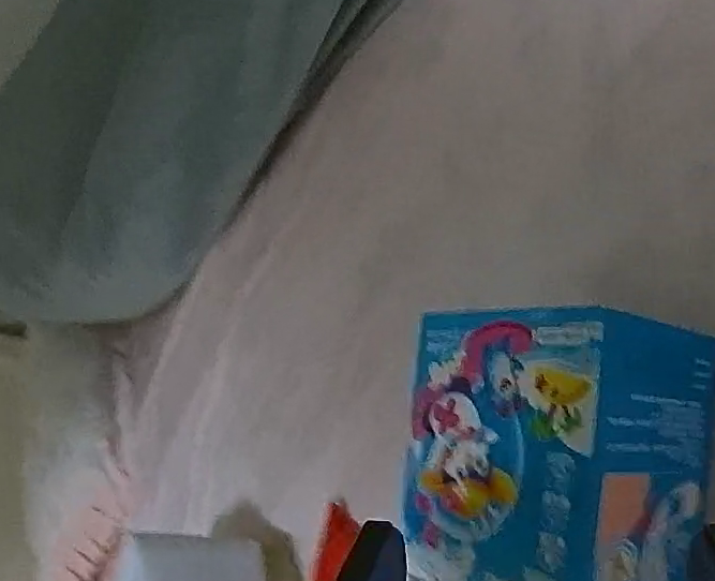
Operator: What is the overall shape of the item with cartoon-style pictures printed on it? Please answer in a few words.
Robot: A rectangular box
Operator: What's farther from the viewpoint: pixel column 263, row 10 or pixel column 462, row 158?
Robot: pixel column 263, row 10
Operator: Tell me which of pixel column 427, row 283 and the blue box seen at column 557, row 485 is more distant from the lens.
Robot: Pixel column 427, row 283 is further.
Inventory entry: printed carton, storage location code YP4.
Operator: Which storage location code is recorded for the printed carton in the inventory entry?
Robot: The recorded storage location code is YP4.
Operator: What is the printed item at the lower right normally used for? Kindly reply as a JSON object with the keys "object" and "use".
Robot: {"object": "printed box", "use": "packaging and holding a product"}
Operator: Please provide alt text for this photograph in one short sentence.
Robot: A blue box with colourful cartoon artwork stands on a pale pinkish fabric surface, with grey-green fabric at the upper left.
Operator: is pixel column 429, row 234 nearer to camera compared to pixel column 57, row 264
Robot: Yes
